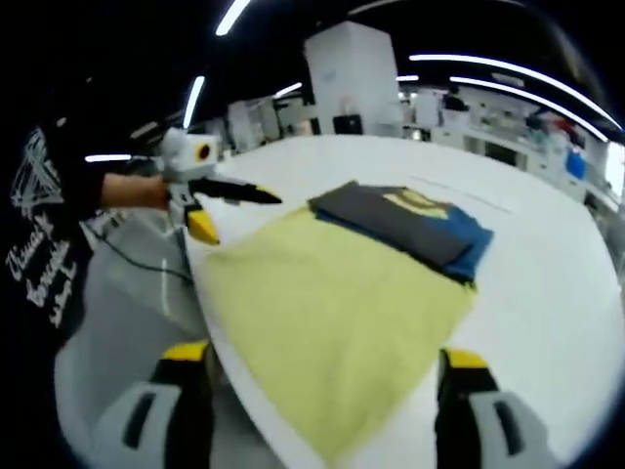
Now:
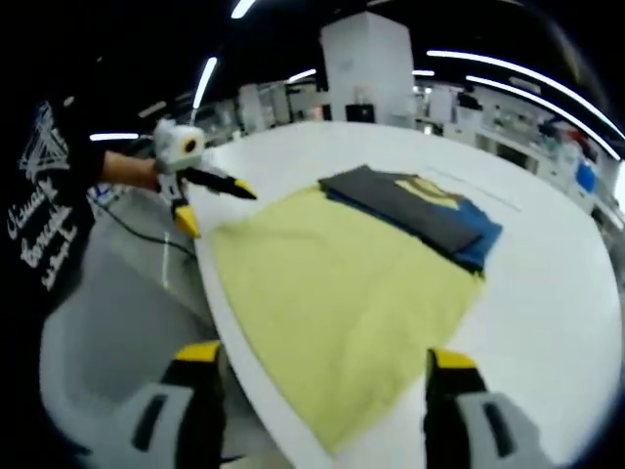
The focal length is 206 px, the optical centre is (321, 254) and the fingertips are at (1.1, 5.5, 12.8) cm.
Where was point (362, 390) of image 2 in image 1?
[357, 407]
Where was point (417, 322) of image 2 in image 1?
[407, 339]
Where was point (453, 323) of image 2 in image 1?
[444, 338]
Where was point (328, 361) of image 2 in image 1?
[322, 380]
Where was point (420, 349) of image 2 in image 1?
[411, 365]
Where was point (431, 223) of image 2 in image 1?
[419, 236]
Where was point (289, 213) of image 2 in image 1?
[280, 236]
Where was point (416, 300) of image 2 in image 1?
[406, 317]
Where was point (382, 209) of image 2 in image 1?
[370, 226]
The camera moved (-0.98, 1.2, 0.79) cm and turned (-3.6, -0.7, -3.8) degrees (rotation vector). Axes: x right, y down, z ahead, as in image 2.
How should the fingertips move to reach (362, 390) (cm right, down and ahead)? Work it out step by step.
In image 1: (357, 407)
Lens distortion: too large to triangulate
Depth ≈ 13.4 cm
Right of the camera ≈ 3.2 cm
Down from the camera ≈ 10.7 cm
From the fingertips = (right, down, depth) − fingertips = (3.2, 10.7, 13.4) − (1.1, 5.5, 12.8) = (2.1, 5.2, 0.6) cm
Between the fingers? no
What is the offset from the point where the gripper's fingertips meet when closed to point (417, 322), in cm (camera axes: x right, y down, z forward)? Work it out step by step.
In image 1: (407, 339)
Lens distortion: too large to triangulate
Depth ≈ 17.2 cm
Right of the camera ≈ 9.1 cm
Down from the camera ≈ 6.5 cm
From the fingertips = (right, down, depth) − fingertips = (9.1, 6.5, 17.2) − (1.1, 5.5, 12.8) = (8.0, 1.0, 4.4) cm
Between the fingers? no
